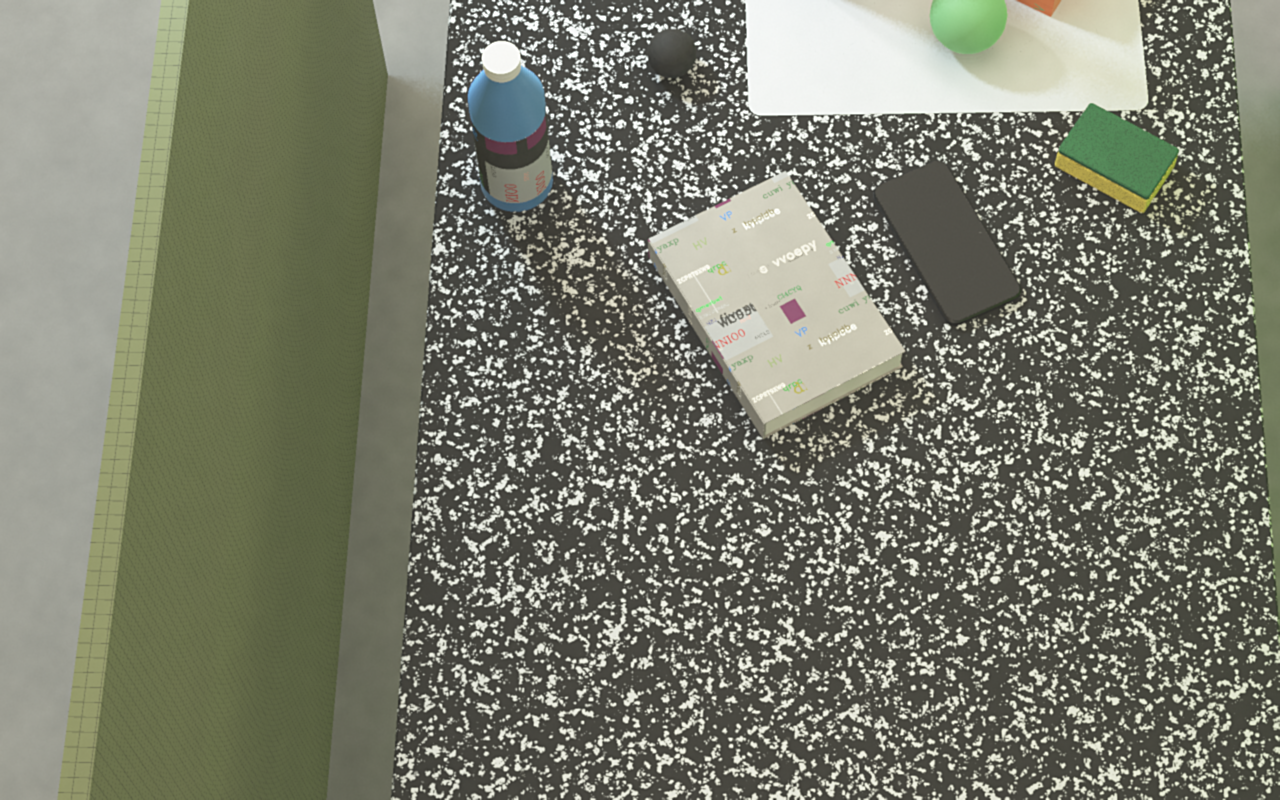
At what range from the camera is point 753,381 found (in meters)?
2.081

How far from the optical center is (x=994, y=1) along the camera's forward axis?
7.200 feet

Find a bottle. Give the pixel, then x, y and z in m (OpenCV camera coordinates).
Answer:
(510,131), at (-0.104, -0.216, 2.067)

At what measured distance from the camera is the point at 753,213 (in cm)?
214.6

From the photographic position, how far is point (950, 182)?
2.181m

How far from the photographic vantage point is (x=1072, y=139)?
7.125ft

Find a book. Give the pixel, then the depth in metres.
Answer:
(775, 304), 2.110 metres

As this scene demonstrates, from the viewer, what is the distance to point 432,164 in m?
2.903

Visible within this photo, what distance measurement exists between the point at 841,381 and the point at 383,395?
83.1cm

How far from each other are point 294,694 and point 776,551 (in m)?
0.564

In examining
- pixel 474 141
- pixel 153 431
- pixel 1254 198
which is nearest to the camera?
pixel 153 431

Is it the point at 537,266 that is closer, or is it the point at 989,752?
the point at 989,752

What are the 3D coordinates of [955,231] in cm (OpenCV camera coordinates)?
(26.6, -14.2, 216.1)

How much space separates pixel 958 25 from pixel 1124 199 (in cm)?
20.5

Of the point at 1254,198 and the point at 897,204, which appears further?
the point at 1254,198

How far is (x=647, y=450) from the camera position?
2.090m

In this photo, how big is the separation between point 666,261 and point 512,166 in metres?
0.150

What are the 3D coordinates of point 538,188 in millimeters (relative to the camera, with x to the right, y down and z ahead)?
(-86, -179, 2166)

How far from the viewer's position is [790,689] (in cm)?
200.2
